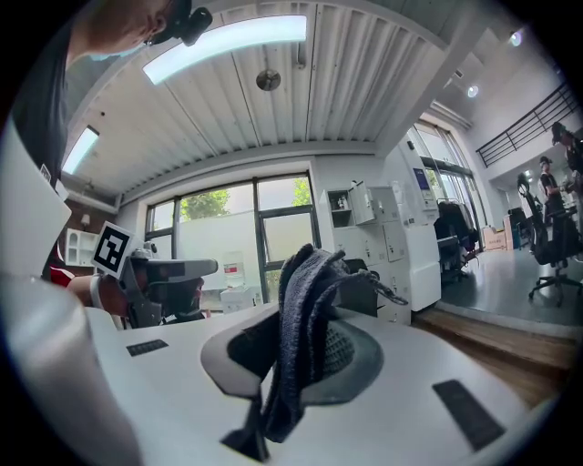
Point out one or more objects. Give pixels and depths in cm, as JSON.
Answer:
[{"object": "grey cloth", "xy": [296, 346], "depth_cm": 7.6}]

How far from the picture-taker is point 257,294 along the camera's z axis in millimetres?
2086

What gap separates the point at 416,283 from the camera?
1.29m

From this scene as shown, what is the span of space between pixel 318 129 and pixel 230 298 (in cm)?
264.5

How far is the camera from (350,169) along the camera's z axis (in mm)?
2107

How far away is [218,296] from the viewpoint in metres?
2.06

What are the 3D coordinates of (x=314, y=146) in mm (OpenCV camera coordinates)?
(317, -1455, 2028)

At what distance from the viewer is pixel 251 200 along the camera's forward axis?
2321 millimetres

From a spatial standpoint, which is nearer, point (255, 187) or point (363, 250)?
point (363, 250)

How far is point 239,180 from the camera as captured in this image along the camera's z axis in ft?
7.74

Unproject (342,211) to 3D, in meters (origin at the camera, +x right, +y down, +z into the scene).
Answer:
(0.558, -0.274, 1.562)

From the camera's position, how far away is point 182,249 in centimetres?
219.4

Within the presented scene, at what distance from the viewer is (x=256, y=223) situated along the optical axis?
2189 mm

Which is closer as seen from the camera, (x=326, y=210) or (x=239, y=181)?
(x=326, y=210)

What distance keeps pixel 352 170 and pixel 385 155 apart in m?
0.81

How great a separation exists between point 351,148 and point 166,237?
387.4 centimetres

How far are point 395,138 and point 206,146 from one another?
9.884 feet
